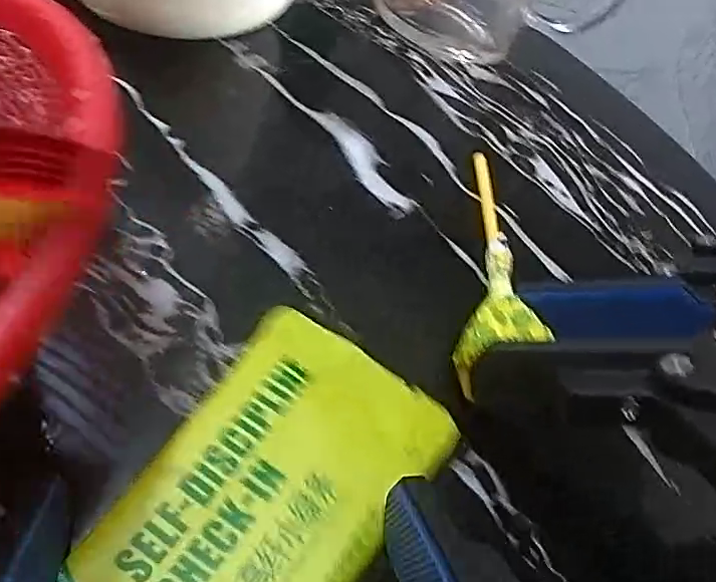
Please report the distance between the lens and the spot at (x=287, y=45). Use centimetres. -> 24.2 centimetres
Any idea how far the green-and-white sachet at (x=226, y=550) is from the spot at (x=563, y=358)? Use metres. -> 0.081 metres
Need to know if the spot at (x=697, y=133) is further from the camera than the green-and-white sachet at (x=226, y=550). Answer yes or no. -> yes
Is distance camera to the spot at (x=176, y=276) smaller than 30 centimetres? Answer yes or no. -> yes
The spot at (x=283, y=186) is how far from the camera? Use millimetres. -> 188 millimetres
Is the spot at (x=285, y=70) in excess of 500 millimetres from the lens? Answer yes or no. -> no
